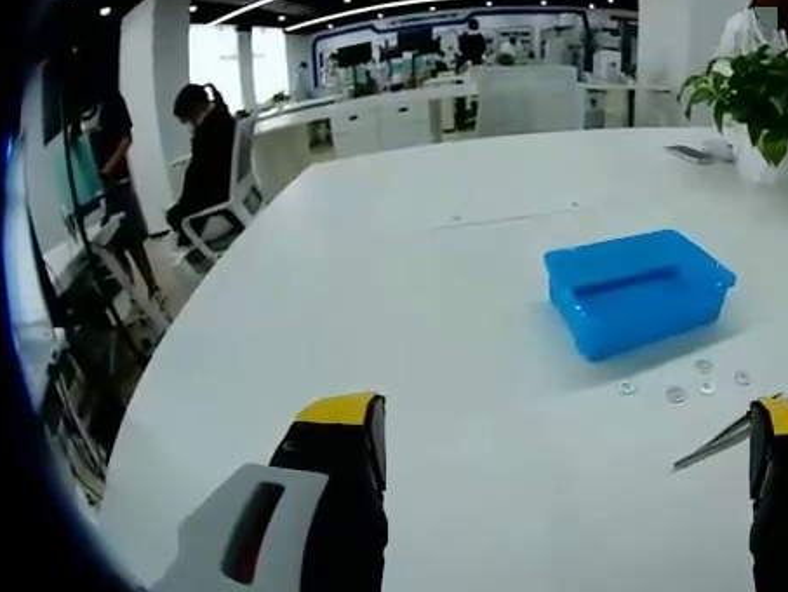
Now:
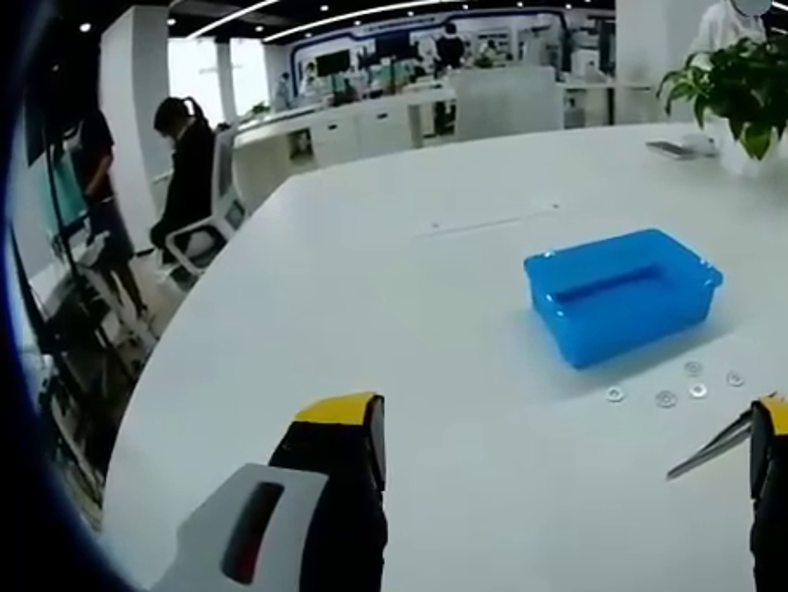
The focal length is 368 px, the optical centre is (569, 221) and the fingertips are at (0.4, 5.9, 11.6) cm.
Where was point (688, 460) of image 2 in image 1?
[694, 452]
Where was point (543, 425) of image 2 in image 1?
[555, 415]
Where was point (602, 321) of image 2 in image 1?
[617, 317]
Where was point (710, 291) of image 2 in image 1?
[722, 292]
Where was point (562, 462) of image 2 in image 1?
[572, 451]
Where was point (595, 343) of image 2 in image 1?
[610, 338]
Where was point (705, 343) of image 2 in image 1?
[716, 342]
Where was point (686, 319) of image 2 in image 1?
[698, 318]
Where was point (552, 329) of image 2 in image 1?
[568, 323]
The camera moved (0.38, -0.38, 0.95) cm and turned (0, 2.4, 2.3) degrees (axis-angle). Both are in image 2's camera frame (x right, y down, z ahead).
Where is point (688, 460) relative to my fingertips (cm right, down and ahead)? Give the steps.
Same point in image 1: (694, 452)
Lens distortion: too large to triangulate
Depth by eye ≈ 21.7 cm
Right of the camera ≈ 8.6 cm
Down from the camera ≈ 17.3 cm
From the fingertips = (right, down, depth) - fingertips = (8.6, 17.3, 21.7) - (0.4, 5.9, 11.6) = (8.2, 11.4, 10.1) cm
Between the fingers? no
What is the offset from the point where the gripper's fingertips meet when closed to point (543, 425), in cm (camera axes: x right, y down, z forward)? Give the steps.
Same point in image 1: (555, 415)
Lens distortion: too large to triangulate
Depth by eye ≈ 25.3 cm
Right of the camera ≈ -2.0 cm
Down from the camera ≈ 15.8 cm
From the fingertips = (right, down, depth) - fingertips = (-2.0, 15.8, 25.3) - (0.4, 5.9, 11.6) = (-2.4, 9.9, 13.7) cm
Between the fingers? no
